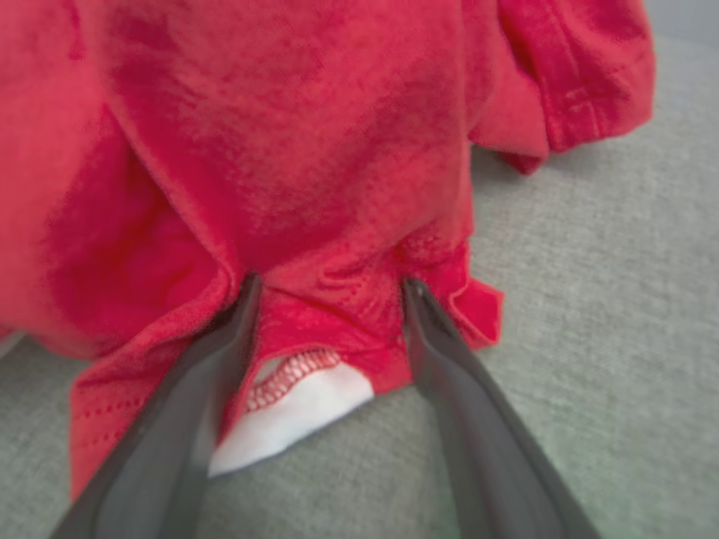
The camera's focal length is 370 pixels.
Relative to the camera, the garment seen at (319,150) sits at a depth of 7.8cm.
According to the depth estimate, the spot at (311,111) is 7.6cm from the camera.
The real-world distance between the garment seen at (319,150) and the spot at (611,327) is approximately 8.3cm.
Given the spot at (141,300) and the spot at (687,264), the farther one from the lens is the spot at (687,264).
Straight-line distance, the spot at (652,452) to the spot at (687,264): 5.6cm.
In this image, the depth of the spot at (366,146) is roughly 8.0cm.
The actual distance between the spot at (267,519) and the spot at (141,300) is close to 5.5cm.
